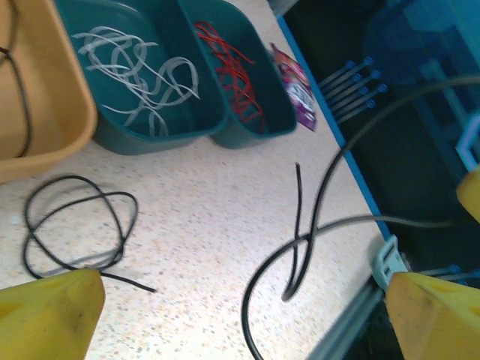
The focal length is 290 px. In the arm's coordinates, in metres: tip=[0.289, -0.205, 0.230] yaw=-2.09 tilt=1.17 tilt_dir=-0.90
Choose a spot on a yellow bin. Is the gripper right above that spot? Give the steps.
Yellow bin: at (58, 97)
Going straight down, the gripper lands at: (69, 327)
Gap right in the picture: about -0.073 m
Gap up in the picture: about 0.190 m
Picture right, in the arm's axes = (cos(yaw), sin(yaw)) = (cos(-2.09), sin(-2.09)) = (-0.496, -0.868)
Picture up, in the arm's axes = (-sin(yaw), cos(yaw)) = (0.868, -0.496)
Move = gap right * picture right + gap up * picture up = -0.073 * (-0.496, -0.868) + 0.190 * (0.868, -0.496) = (0.201, -0.031) m
Target = tip + move = (0.289, -0.205) + (0.201, -0.031) = (0.490, -0.236) m
Length of the move = sqrt(0.201^2 + (-0.031)^2) = 0.203 m
Lined up (within 0.02 m)? 0.203 >= 0.02, so no
